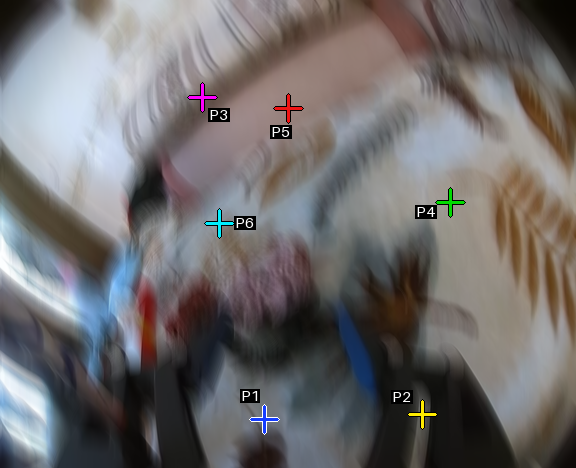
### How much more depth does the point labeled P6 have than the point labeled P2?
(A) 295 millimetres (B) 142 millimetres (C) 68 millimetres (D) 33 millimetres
(A)

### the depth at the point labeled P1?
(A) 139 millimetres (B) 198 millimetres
(A)

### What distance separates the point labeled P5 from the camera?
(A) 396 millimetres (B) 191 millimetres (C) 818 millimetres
(A)

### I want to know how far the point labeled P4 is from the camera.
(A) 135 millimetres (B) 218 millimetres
(A)

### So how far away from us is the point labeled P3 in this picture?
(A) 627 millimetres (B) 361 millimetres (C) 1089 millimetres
(B)

